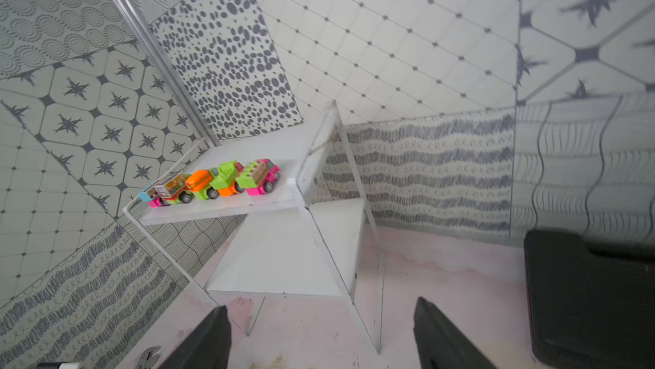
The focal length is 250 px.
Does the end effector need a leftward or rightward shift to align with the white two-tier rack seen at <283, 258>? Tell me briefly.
In this image, the white two-tier rack seen at <283, 258> sits on the gripper's left.
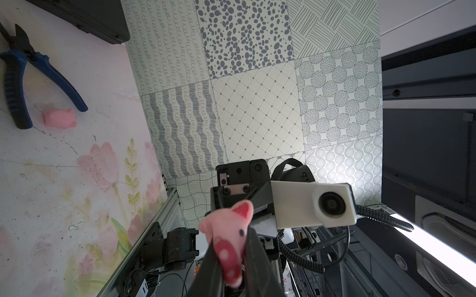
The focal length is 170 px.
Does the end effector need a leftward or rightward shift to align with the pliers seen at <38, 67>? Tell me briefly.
In this image, the pliers seen at <38, 67> sits on the gripper's left.
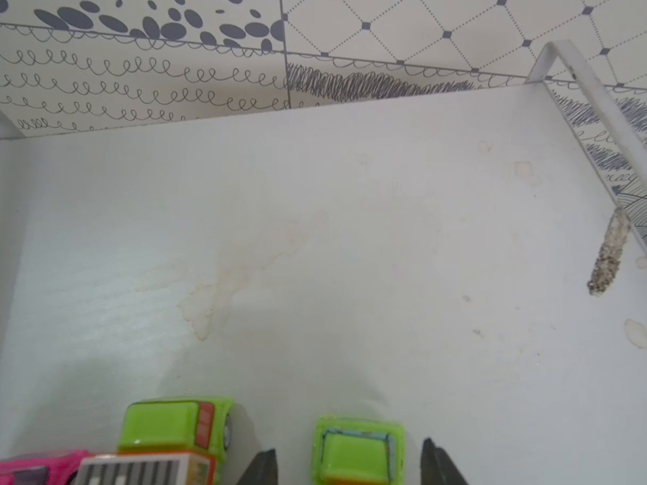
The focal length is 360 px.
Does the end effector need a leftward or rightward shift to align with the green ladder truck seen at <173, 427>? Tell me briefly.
In this image, the green ladder truck seen at <173, 427> sits on the gripper's left.
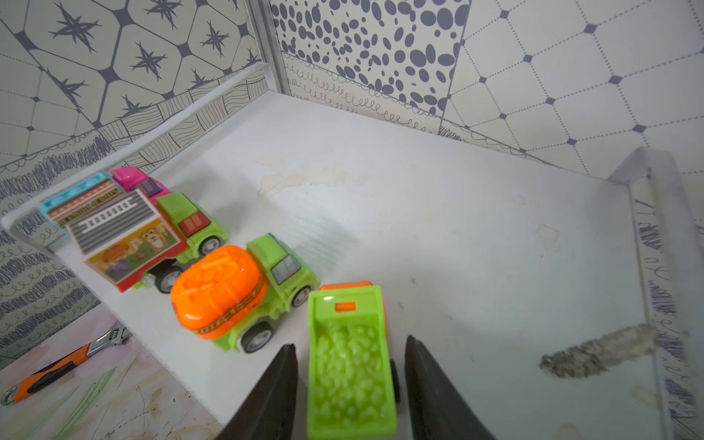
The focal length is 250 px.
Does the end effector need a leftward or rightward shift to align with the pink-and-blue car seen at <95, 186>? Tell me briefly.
In this image, the pink-and-blue car seen at <95, 186> sits on the gripper's left.
